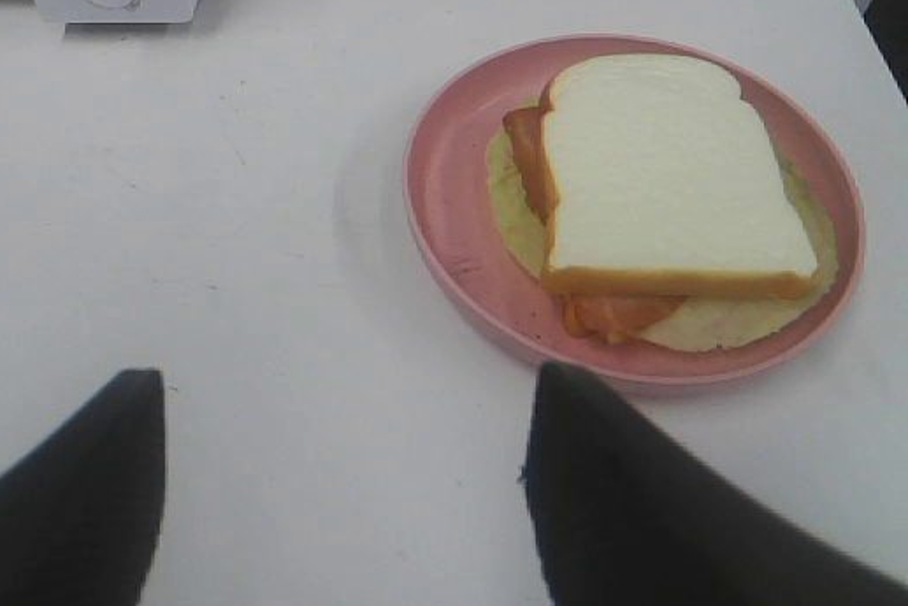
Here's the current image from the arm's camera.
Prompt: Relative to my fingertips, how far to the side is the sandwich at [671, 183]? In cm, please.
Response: right 14.7 cm

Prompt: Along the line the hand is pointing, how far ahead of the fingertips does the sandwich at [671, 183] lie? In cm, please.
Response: 25.6 cm

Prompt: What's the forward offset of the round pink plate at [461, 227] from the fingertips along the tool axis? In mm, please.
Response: 293 mm

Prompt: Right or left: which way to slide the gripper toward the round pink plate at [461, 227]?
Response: right

